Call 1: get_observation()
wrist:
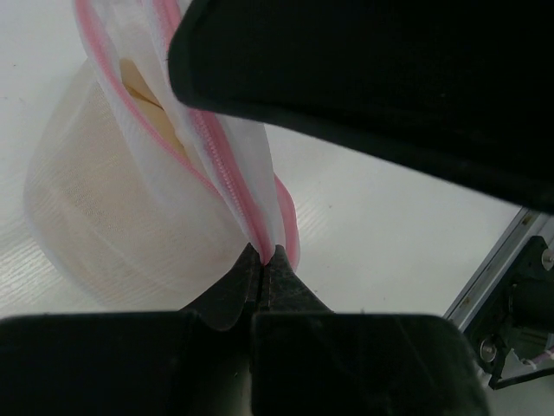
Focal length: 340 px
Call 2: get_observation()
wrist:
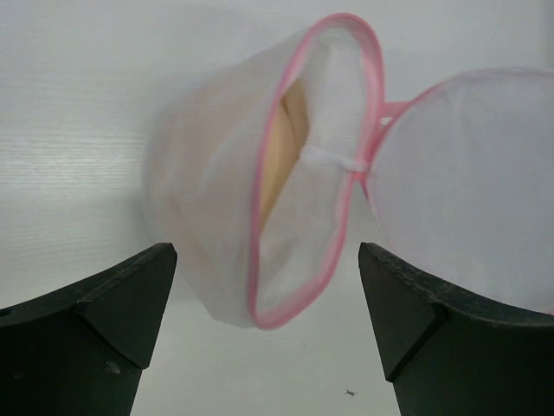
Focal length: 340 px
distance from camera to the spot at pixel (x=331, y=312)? 35.4 cm
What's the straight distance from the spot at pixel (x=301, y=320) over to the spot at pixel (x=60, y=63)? 30.4 cm
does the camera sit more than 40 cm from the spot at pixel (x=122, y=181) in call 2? no
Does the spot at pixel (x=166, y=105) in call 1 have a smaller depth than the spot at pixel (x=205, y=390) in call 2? yes
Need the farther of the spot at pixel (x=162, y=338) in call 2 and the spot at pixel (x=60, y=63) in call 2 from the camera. the spot at pixel (x=162, y=338) in call 2
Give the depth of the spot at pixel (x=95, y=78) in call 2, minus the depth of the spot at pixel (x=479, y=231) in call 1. -16.1 cm
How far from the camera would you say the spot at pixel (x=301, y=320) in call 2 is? 34.2 cm
